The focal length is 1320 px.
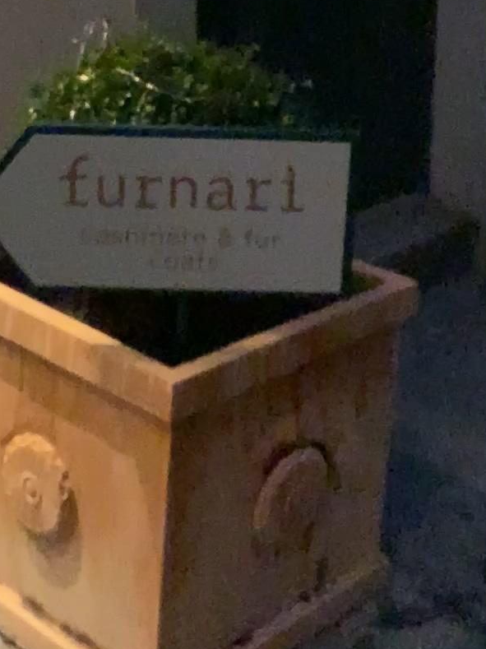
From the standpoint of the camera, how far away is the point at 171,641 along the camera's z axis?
1.96 meters

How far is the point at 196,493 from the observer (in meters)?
1.89

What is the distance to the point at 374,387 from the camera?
2.06 m

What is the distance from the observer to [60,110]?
1.78 metres

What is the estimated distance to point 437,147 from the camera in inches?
146

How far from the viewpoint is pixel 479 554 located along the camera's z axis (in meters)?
2.40

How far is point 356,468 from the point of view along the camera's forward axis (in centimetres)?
210

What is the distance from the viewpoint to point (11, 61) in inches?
94.5

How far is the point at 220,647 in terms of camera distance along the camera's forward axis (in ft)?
6.66
